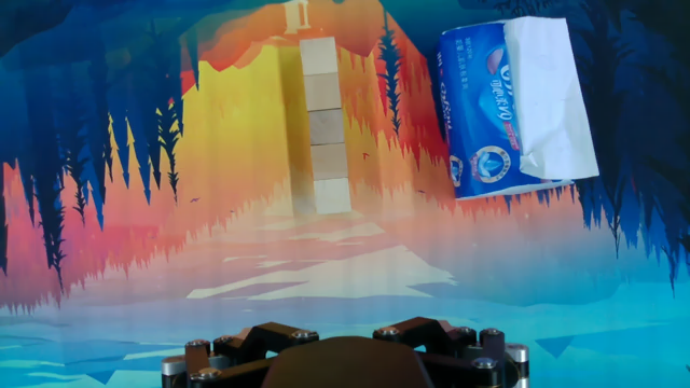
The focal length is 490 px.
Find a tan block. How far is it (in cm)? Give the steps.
Position in the image: (321, 85)
Opposite edges: (320, 74), (324, 108)
Size in the image = sqrt((324 - 320)^2 + (108 - 74)^2) = 34 px
Real size: about 2.9 cm
Depth = focal length * real size / size in the image = 490 * 2.9 / 34 = 41.8 cm
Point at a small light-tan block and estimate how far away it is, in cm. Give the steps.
Position in the image: (317, 49)
Opposite edges: (317, 39), (321, 73)
Size in the image = sqrt((321 - 317)^2 + (73 - 39)^2) = 34 px
Real size: about 2.9 cm
Depth = focal length * real size / size in the image = 490 * 2.9 / 34 = 41.8 cm
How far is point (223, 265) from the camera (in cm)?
43.9
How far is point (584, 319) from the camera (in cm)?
44.5
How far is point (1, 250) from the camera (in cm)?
43.5
